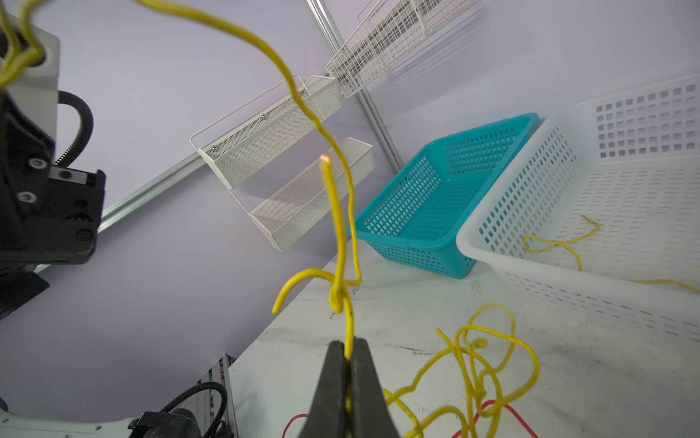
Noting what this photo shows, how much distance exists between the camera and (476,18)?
45.8 cm

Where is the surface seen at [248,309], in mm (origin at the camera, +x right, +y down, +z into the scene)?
(-254, 239, 642)

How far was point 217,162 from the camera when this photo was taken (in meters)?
0.451

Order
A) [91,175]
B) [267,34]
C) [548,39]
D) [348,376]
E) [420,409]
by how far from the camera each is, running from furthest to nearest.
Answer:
[267,34] → [548,39] → [420,409] → [91,175] → [348,376]

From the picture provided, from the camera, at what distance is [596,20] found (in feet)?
1.174

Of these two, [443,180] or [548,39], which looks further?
[443,180]

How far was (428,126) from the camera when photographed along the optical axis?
68.4 centimetres

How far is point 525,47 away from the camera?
43.3cm

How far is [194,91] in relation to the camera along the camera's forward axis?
0.563 meters

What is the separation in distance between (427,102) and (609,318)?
547 millimetres

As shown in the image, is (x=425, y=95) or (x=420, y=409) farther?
(x=425, y=95)

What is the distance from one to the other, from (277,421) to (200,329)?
324 millimetres

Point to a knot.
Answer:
(338, 296)

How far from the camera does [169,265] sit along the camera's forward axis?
21.75 inches

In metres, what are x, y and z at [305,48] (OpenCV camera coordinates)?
(-0.113, -0.430, 0.693)

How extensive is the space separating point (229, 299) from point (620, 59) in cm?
85.3

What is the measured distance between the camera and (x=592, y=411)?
0.694 feet

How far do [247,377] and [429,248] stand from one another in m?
0.449
